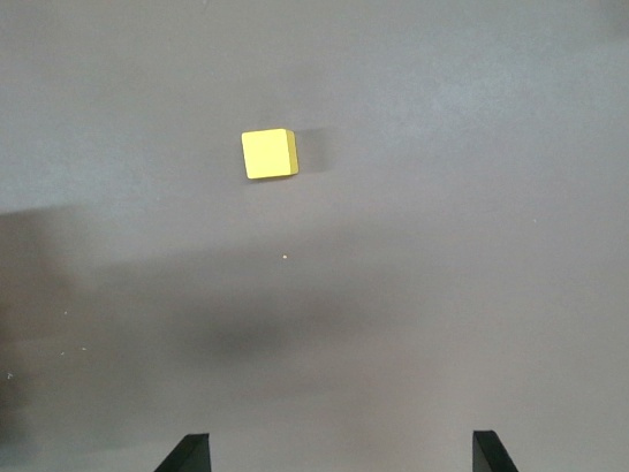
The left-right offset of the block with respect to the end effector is 94 millimeters to the left.
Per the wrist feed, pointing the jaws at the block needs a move up.
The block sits 475 millimeters from the camera.
